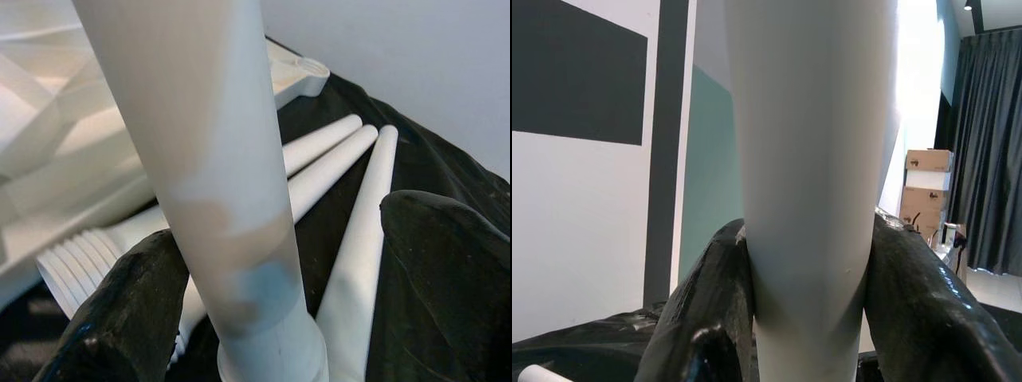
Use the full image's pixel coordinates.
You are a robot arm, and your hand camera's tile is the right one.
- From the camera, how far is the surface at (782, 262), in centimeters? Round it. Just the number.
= 7
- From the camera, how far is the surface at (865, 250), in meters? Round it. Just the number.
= 0.07
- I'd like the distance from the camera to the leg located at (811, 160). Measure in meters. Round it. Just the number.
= 0.06
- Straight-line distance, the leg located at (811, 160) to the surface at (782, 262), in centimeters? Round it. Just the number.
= 2
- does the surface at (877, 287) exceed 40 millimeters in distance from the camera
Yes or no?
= yes
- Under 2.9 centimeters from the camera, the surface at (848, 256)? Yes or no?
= no
